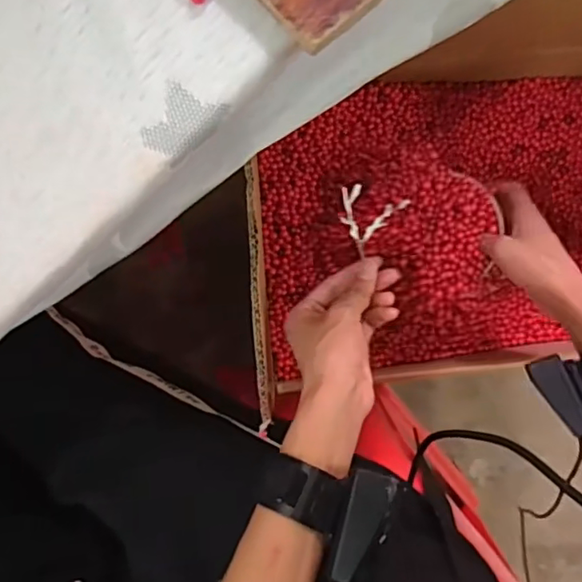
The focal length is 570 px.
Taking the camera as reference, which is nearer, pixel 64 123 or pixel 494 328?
pixel 64 123

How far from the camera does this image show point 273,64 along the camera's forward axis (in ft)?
0.848

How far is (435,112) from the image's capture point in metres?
0.641

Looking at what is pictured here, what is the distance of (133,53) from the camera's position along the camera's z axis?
25.5cm

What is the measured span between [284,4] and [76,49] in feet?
0.313

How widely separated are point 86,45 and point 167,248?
67.9 centimetres

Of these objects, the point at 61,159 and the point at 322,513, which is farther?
the point at 322,513

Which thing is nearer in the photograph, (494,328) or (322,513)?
(322,513)

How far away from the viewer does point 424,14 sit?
384mm

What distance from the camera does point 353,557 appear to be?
0.344 meters

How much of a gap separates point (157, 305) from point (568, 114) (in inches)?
25.38

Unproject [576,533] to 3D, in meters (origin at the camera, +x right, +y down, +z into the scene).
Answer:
(0.505, 0.430, 1.007)

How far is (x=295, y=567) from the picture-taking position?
35.3 cm

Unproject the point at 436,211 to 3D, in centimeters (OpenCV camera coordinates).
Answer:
(13.3, -7.3, 51.8)

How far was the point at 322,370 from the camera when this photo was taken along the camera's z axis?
39.3 centimetres

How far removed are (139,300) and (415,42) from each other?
25.34 inches

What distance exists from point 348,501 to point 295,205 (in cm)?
31.2

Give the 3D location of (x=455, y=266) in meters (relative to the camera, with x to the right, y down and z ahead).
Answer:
(0.150, -0.022, 0.518)

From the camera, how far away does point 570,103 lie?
0.656 metres

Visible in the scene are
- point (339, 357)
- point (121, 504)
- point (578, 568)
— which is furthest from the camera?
point (578, 568)

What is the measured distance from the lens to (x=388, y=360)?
0.606m

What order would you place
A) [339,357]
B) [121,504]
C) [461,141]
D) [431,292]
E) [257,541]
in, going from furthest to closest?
1. [461,141]
2. [431,292]
3. [121,504]
4. [339,357]
5. [257,541]

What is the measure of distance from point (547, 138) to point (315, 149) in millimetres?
286
